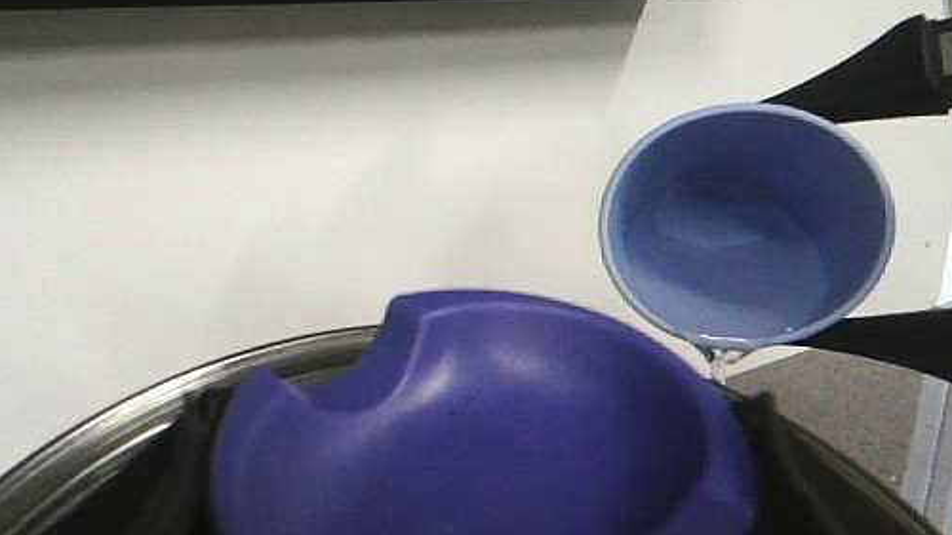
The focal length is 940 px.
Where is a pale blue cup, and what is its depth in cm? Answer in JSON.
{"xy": [747, 214], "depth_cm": 33.2}
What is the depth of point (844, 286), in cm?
29.5
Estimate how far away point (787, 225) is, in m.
0.327
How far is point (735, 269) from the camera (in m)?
0.324
